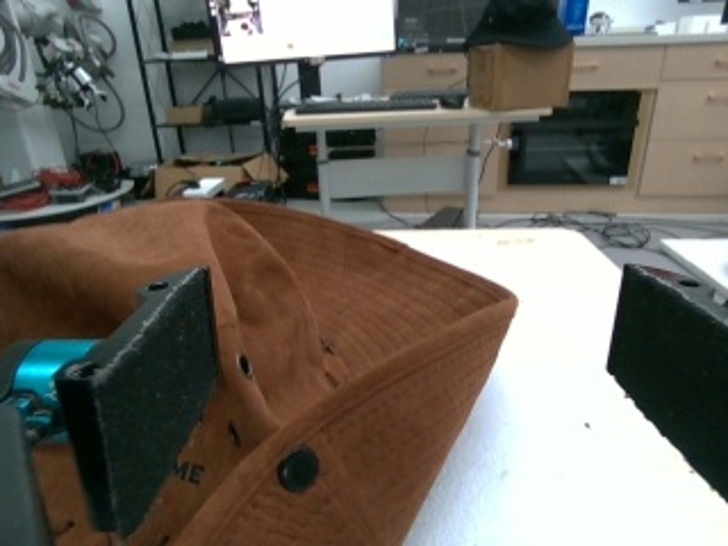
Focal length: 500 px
[request] How long would a straight line from the surface at 588,92 to the surface at 37,64 be? In feet, please. Answer in JSON.
[reply] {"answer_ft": 9.8}
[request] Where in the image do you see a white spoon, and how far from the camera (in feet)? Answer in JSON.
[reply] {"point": null, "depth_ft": null}
[request] Give a pixel on any hat, and its distance along the optical axis in feet. Answer in JSON.
[reply] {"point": [255, 342], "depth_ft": 0.7}
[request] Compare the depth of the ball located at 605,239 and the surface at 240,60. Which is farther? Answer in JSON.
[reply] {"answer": null}
